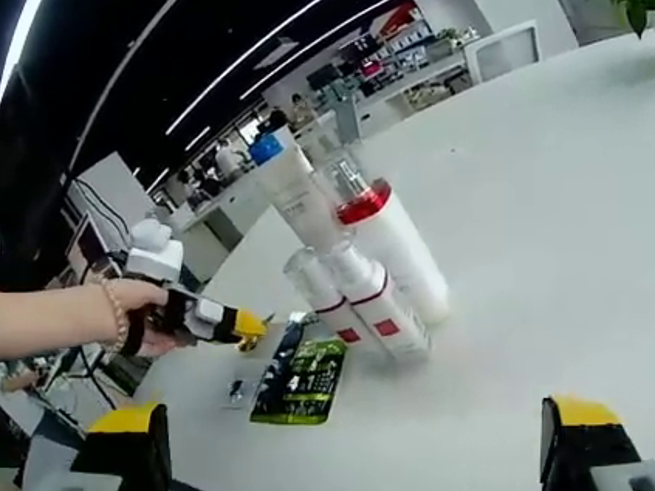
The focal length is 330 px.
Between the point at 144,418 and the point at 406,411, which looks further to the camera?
the point at 406,411

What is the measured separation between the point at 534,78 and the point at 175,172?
567.9 cm

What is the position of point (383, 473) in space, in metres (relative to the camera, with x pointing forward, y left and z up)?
(0.177, -0.035, -0.152)

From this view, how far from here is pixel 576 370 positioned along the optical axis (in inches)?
5.77

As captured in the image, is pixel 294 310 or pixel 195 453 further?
pixel 294 310

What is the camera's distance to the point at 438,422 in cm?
18.7

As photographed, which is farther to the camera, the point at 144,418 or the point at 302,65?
the point at 302,65

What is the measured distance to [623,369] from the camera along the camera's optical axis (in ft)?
0.402

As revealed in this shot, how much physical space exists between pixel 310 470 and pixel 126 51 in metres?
3.618

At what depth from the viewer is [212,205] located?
3371 mm

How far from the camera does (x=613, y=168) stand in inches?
9.86

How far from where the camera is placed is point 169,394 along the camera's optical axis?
474mm

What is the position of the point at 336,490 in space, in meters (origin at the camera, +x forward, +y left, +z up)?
(0.184, -0.003, -0.173)

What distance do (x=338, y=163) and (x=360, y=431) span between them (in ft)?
0.652

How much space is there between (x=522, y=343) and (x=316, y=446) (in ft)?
0.590

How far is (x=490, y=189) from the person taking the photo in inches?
14.99

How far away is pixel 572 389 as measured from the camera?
0.140 meters

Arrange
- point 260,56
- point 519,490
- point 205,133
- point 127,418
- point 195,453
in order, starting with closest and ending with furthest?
point 127,418 → point 519,490 → point 195,453 → point 260,56 → point 205,133

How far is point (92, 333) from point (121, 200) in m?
4.661

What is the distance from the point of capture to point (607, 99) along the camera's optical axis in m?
0.361

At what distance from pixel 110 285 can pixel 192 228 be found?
3790 mm

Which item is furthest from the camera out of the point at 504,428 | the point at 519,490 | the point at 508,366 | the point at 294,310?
the point at 294,310

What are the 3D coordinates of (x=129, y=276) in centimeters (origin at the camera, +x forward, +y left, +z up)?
(31.0, 21.9, -3.1)
